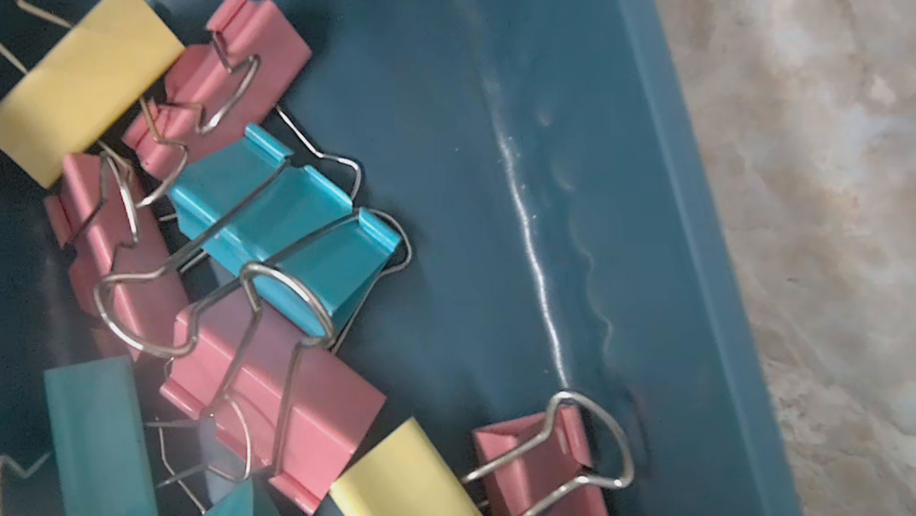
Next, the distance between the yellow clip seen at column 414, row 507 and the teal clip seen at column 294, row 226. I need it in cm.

~6.9 cm.

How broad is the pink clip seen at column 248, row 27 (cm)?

~2.6 cm.

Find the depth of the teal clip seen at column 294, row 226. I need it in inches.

~5.8 in.

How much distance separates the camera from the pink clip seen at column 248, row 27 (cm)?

~15.0 cm.

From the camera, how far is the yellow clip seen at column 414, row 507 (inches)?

~4.5 in.

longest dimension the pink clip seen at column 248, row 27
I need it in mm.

~52 mm.

